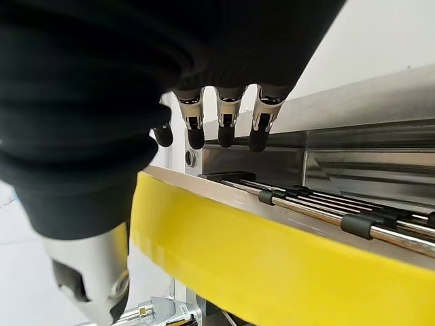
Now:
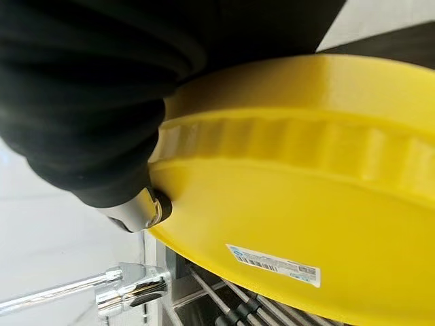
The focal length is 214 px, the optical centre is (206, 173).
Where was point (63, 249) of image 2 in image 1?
hidden
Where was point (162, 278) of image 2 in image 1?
[192, 315]
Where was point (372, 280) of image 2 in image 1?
out of view
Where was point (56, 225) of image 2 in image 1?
hidden
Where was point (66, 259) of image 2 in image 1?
hidden
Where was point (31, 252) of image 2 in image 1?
hidden
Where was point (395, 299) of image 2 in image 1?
out of view
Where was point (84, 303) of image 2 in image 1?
out of view
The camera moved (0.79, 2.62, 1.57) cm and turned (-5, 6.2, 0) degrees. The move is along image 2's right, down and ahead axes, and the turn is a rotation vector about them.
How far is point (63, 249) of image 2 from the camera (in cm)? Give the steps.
Match in image 1: hidden, so can't triangulate
Estimated depth ≈ 37.1 cm
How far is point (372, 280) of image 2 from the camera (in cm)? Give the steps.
Match in image 1: out of view, so can't triangulate
Estimated depth ≈ 11.4 cm
